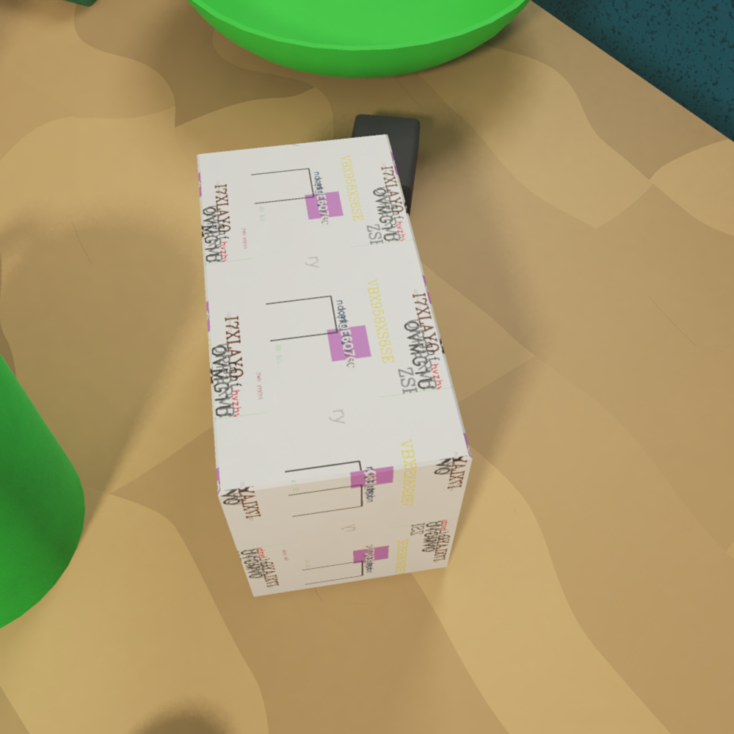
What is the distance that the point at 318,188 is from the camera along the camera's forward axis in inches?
9.91

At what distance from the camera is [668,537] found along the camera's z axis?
26.9 centimetres

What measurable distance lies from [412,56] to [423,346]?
18.7cm

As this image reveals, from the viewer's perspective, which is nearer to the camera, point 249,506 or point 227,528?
point 249,506

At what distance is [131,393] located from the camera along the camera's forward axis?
0.984 feet

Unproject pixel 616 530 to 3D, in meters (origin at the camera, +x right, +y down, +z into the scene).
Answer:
(0.084, 0.055, 0.270)

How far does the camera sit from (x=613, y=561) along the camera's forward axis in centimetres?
26.4

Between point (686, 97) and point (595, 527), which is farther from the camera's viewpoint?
point (686, 97)

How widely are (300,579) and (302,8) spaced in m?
0.316

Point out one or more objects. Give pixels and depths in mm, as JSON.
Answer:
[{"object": "box", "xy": [326, 368], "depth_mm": 214}]

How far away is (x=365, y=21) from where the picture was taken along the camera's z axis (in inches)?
16.75

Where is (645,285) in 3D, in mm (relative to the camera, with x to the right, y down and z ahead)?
(114, -34, 330)

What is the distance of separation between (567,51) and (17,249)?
11.27 inches

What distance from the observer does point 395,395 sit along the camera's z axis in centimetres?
20.9

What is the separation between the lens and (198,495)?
0.277m

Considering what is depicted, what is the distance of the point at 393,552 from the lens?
0.244 metres

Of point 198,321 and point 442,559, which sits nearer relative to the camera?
point 442,559

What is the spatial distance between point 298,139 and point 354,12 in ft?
0.326
